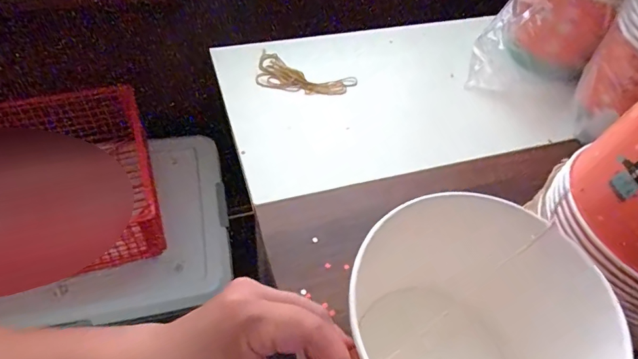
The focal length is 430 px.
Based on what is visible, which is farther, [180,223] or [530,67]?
[180,223]

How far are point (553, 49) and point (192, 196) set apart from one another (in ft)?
2.856

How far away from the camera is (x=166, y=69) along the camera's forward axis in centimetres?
77.4

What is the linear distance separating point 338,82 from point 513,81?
259mm

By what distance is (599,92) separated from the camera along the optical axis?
506 millimetres

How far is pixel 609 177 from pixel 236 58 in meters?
0.475

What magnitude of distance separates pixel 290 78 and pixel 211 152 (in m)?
0.533

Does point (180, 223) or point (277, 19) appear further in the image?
point (180, 223)

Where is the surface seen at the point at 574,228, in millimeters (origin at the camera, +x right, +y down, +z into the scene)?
(205, 39, 348)

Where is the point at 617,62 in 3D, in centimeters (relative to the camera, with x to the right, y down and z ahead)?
(33.0, -12.9, 47.9)

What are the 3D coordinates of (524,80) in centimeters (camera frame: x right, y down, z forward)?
(29.9, -14.4, 63.1)

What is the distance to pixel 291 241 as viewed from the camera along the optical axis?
1.424 ft

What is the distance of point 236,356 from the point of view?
217 millimetres

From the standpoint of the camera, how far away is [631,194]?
312 millimetres

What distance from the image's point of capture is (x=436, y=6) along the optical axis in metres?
1.062

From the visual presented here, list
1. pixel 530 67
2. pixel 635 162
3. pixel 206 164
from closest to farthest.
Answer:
pixel 635 162
pixel 530 67
pixel 206 164

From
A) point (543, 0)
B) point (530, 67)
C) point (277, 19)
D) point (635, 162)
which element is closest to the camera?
point (635, 162)

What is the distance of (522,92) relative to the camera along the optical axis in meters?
0.637

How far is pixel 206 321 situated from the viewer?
0.229 metres

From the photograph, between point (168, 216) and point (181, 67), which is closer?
point (181, 67)

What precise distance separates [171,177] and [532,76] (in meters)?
0.834

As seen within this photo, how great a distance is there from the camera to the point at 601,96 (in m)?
0.505

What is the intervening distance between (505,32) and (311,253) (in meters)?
0.412
